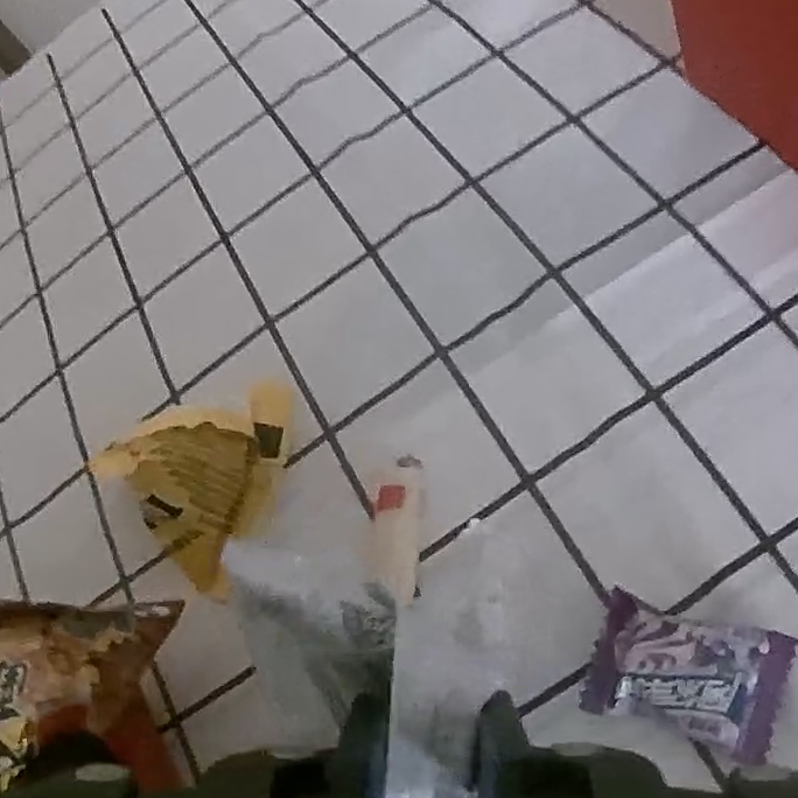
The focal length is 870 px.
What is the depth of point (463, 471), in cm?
22.0
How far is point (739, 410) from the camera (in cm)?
20.0
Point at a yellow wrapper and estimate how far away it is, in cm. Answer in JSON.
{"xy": [201, 470], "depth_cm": 21.7}
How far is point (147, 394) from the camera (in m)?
0.269
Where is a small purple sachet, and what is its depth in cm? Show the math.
Location: (713, 681)
Edge pixels: (673, 724), (703, 621)
Size in the image = √((703 − 673)² + (724 − 621)²) = 107 px
Physical size ≈ 2.3 cm
Distance from the camera = focal length × physical size ÷ size in the image = 870 × 2.3 ÷ 107 = 18.7 cm
